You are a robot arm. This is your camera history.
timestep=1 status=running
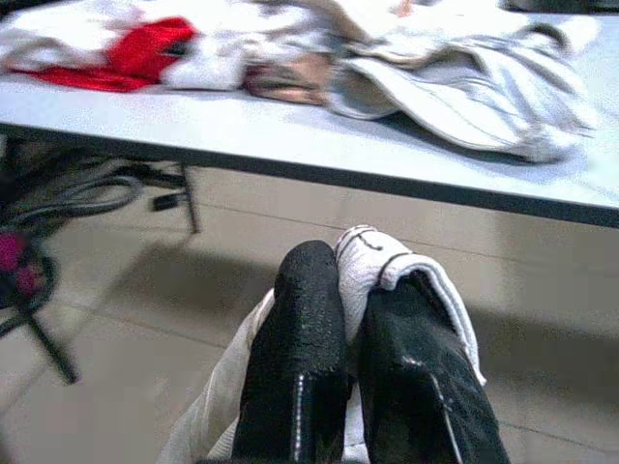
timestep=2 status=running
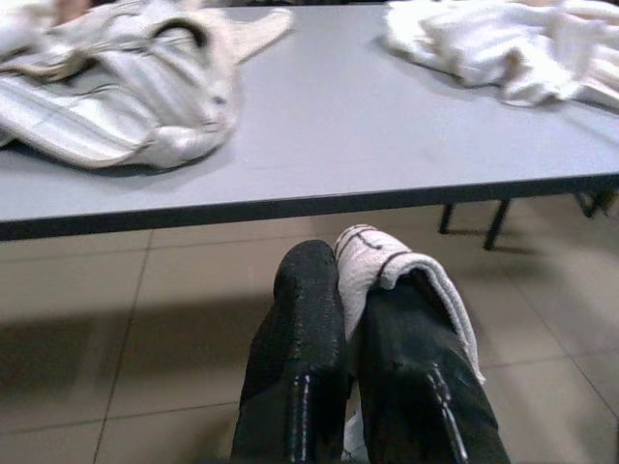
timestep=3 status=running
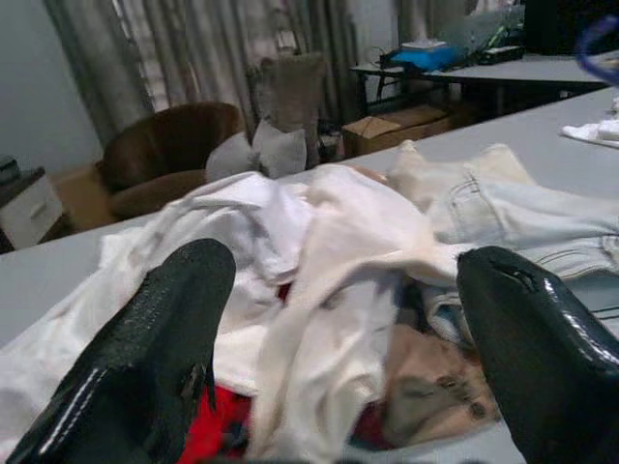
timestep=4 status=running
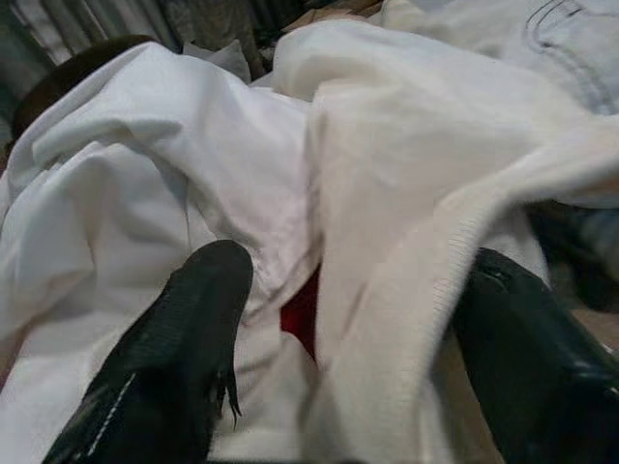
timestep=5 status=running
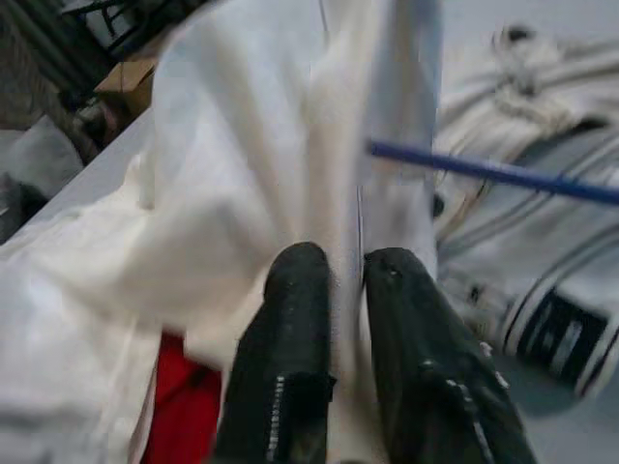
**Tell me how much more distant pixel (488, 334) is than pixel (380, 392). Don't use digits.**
Eleven centimetres.

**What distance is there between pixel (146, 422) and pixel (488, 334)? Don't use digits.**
Fifteen centimetres.

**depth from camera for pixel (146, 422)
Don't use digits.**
Seventeen centimetres.

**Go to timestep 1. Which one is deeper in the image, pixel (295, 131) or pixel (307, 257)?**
Pixel (295, 131).

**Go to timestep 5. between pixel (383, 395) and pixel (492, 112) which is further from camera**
Pixel (492, 112).

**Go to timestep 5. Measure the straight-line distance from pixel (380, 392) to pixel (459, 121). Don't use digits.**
Twenty centimetres.

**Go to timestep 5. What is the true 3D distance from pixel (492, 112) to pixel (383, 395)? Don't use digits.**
Twenty centimetres.

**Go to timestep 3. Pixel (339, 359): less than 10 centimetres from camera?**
Nope.

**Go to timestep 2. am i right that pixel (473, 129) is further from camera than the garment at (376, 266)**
Yep.

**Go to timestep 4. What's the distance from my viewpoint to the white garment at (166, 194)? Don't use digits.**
Twelve centimetres.

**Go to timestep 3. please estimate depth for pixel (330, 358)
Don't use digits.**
Twenty-four centimetres.

